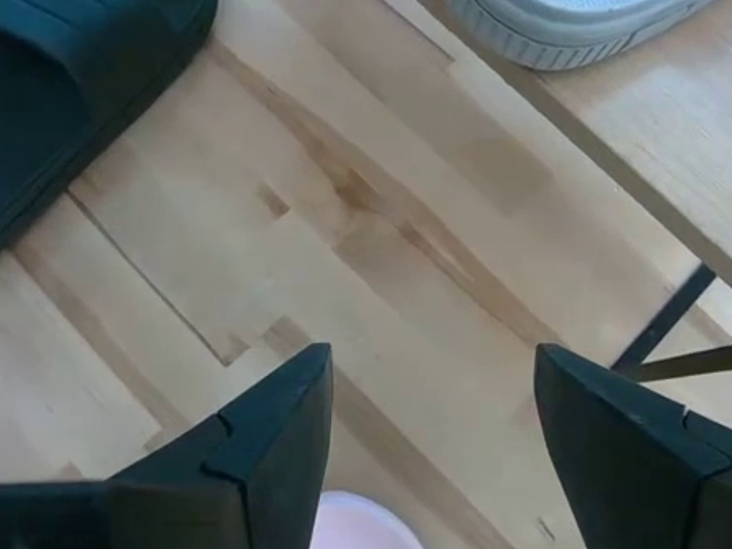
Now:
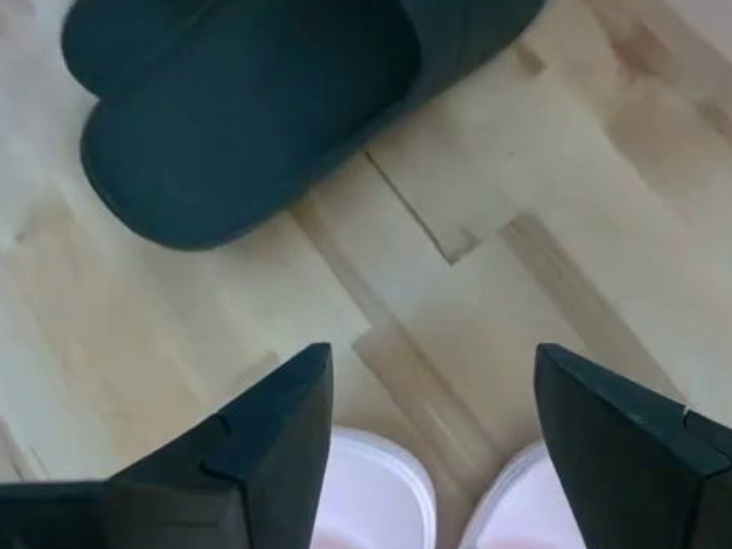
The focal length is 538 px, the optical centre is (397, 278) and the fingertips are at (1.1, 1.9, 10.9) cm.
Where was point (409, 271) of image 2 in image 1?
[189, 372]
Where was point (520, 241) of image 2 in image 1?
[279, 342]
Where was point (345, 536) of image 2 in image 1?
out of view
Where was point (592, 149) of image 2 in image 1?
[328, 266]
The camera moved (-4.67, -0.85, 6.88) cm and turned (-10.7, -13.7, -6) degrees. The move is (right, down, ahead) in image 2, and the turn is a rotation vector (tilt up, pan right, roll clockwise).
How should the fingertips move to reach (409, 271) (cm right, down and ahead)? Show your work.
Same point in image 1: (189, 372)
Lens distortion: small
With the camera's turn undone = (189, 372) rotated by (10.7, 13.7, 6) degrees = (326, 254)
Shift in x = 326 - 409 = -83 px
Pixels from centre = 326 - 397 = -71 px
Depth = (focal length * move right - pixels from centre * move ahead) / shift = (538 * (-4.67) - (-71) * 6.88) / (-83) = (-2512.46 - (-488.48)) / (-83) = -2023.98 / (-83) = 24.4 cm
Right of the camera = (x - centre x) * depth / focal length = (409 - 397) * 24.4 / 538 = 0.5 cm
Down from the camera = (y - centre y) * depth / focal length = (271 - 278) * 24.4 / 538 = -0.3 cm
From the fingertips = (right, down, depth) - fingertips = (0.5, -0.3, 24.4) - (1.1, 1.9, 10.9) = (-0.6, -2.2, 13.5) cm
If I closed now, would that point be between the fingertips? no
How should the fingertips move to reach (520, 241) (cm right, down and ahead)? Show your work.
Same point in image 1: (279, 342)
Lens distortion: small
With the camera's turn undone = (279, 342) rotated by (10.7, 13.7, 6) degrees = (409, 235)
Shift in x = 409 - 520 = -111 px
Pixels from centre = 409 - 397 = 12 px
Depth = (focal length * move right - pixels from centre * move ahead) / shift = (538 * (-4.67) - 12 * 6.88) / (-111) = (-2512.46 - 82.56) / (-111) = -2595.02 / (-111) = 23.4 cm
Right of the camera = (x - centre x) * depth / focal length = (520 - 397) * 23.4 / 538 = 5.3 cm
Down from the camera = (y - centre y) * depth / focal length = (241 - 278) * 23.4 / 538 = -1.6 cm
From the fingertips = (right, down, depth) - fingertips = (5.3, -1.6, 23.4) - (1.1, 1.9, 10.9) = (4.2, -3.5, 12.5) cm
If I closed now, would that point be between the fingertips? no
